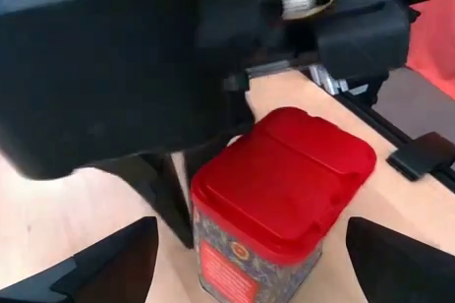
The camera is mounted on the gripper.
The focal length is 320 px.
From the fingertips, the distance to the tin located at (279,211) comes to 1.7 centimeters.
